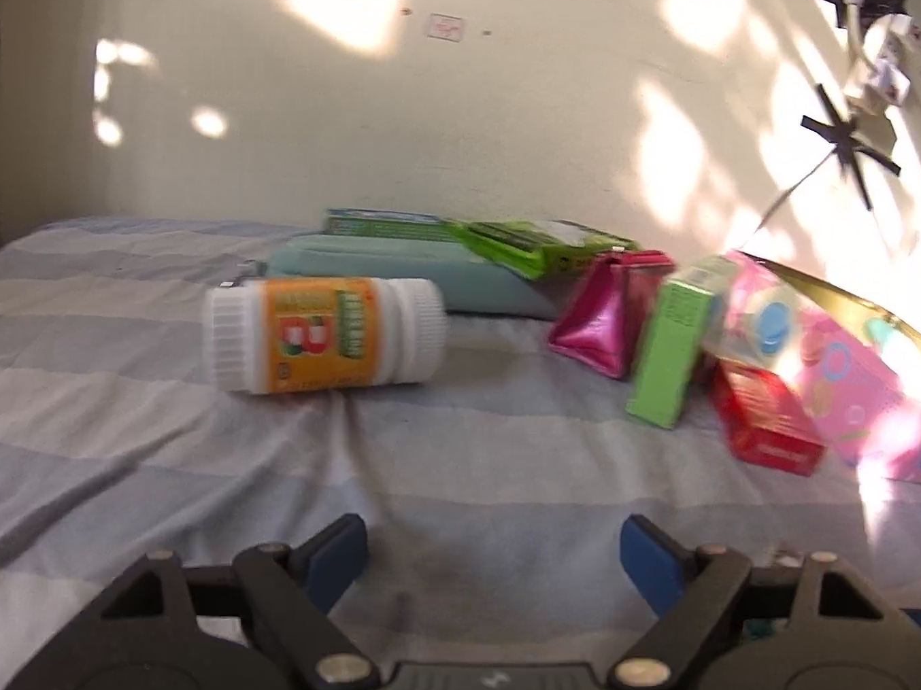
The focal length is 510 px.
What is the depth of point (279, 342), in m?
0.192
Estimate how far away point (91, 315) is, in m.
0.239
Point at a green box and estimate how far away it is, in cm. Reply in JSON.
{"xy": [691, 304], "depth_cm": 23.3}
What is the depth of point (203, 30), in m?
0.319
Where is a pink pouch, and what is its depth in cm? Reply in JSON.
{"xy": [600, 328], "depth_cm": 29.6}
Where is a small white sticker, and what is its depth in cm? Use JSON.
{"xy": [445, 28], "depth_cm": 37.0}
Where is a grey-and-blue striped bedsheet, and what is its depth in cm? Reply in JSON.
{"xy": [494, 482], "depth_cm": 20.4}
